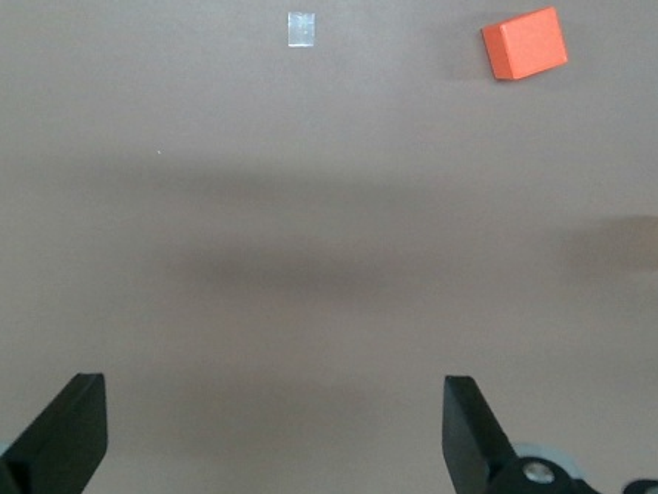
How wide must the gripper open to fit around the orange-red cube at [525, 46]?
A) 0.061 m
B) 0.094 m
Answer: A)
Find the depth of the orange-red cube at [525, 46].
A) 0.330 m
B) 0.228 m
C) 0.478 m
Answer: C)
